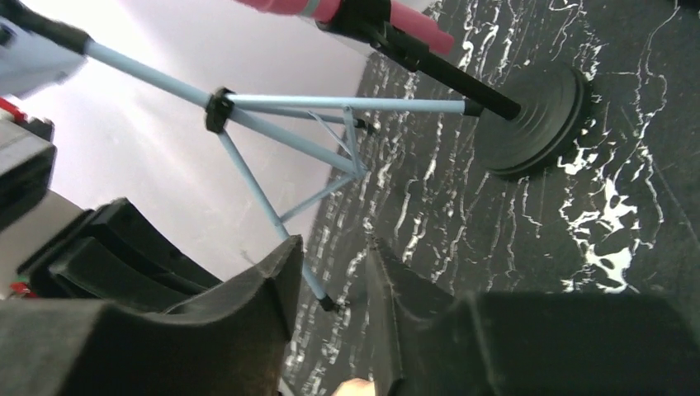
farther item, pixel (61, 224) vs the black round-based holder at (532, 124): the black round-based holder at (532, 124)
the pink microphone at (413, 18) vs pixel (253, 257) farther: pixel (253, 257)
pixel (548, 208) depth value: 28.1 centimeters
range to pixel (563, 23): 33.9 centimeters
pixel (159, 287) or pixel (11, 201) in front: pixel (11, 201)
